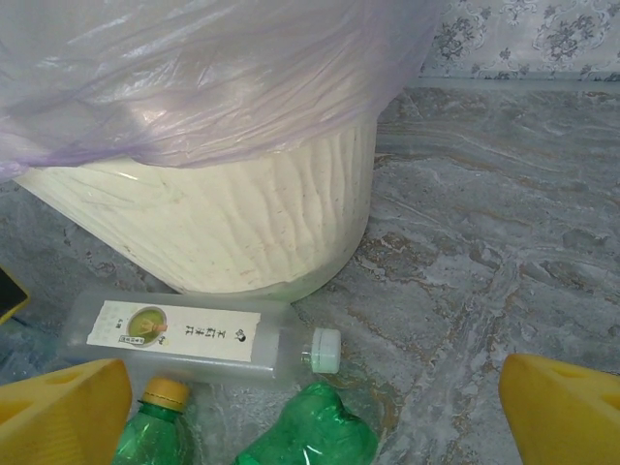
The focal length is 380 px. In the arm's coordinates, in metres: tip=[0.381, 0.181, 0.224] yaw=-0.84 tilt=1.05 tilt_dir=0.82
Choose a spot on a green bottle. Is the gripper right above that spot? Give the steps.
Green bottle: at (315, 431)
Where the gripper would land: (358, 441)
Offset right in the picture: about -0.024 m
Offset up in the picture: about 0.005 m
Picture right, in the arm's axes = (cos(yaw), sin(yaw)) = (cos(-0.84), sin(-0.84)) = (0.667, -0.745)
Picture up, in the arm's axes = (-sin(yaw), cos(yaw)) = (0.745, 0.667)
Move = offset right * picture right + offset up * picture up = -0.024 * (0.667, -0.745) + 0.005 * (0.745, 0.667) = (-0.012, 0.021) m
Target = tip + move = (0.381, 0.181) + (-0.012, 0.021) = (0.369, 0.202) m
Length of the move = sqrt((-0.012)^2 + 0.021^2) = 0.024 m
Lined up (within 0.02 m)? 0.024 >= 0.02, so no
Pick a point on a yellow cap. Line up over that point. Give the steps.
Yellow cap: at (165, 392)
Where the gripper would land: (358, 441)
Offset right in the picture: about -0.128 m
Offset up in the picture: about 0.033 m
Picture right, in the arm's axes = (cos(yaw), sin(yaw)) = (cos(-0.84), sin(-0.84)) = (0.667, -0.745)
Picture up, in the arm's axes = (-sin(yaw), cos(yaw)) = (0.745, 0.667)
Move = offset right * picture right + offset up * picture up = -0.128 * (0.667, -0.745) + 0.033 * (0.745, 0.667) = (-0.061, 0.117) m
Target = tip + move = (0.381, 0.181) + (-0.061, 0.117) = (0.320, 0.298) m
Length of the move = sqrt((-0.061)^2 + 0.117^2) = 0.132 m
Lined up before moving (within 0.02 m)? 0.132 >= 0.02, so no
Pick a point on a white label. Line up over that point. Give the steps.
White label: at (220, 334)
Where the gripper would land: (358, 441)
Offset right in the picture: about -0.086 m
Offset up in the picture: about 0.065 m
Picture right, in the arm's axes = (cos(yaw), sin(yaw)) = (cos(-0.84), sin(-0.84)) = (0.667, -0.745)
Picture up, in the arm's axes = (-sin(yaw), cos(yaw)) = (0.745, 0.667)
Move = offset right * picture right + offset up * picture up = -0.086 * (0.667, -0.745) + 0.065 * (0.745, 0.667) = (-0.009, 0.107) m
Target = tip + move = (0.381, 0.181) + (-0.009, 0.107) = (0.372, 0.288) m
Length of the move = sqrt((-0.009)^2 + 0.107^2) = 0.107 m
Lined up before moving (within 0.02 m)? 0.107 >= 0.02, so no
